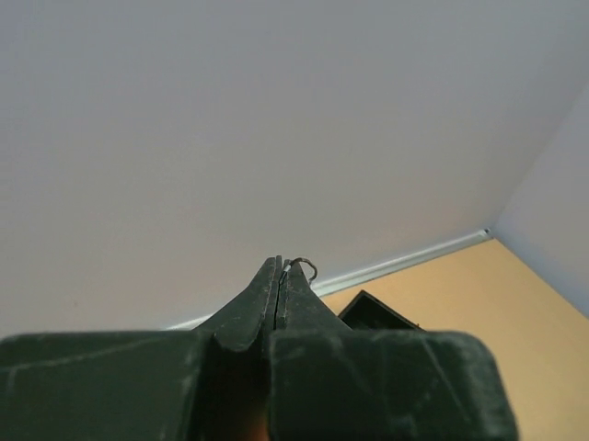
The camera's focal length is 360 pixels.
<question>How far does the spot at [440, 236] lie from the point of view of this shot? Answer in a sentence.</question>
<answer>The distance between the lens and the spot at [440, 236] is 0.888 meters.</answer>
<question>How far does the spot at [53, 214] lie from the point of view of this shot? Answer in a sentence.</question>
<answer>The distance between the lens and the spot at [53, 214] is 0.412 meters.</answer>
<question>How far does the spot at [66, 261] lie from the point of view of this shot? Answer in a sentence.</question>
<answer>The distance between the lens and the spot at [66, 261] is 0.464 meters.</answer>
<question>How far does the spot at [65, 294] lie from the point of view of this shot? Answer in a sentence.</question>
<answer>The distance between the lens and the spot at [65, 294] is 0.500 meters.</answer>
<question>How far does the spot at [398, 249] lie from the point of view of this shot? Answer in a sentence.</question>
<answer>The distance between the lens and the spot at [398, 249] is 0.839 meters.</answer>
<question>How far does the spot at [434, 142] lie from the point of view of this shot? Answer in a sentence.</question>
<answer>The distance between the lens and the spot at [434, 142] is 0.629 meters.</answer>
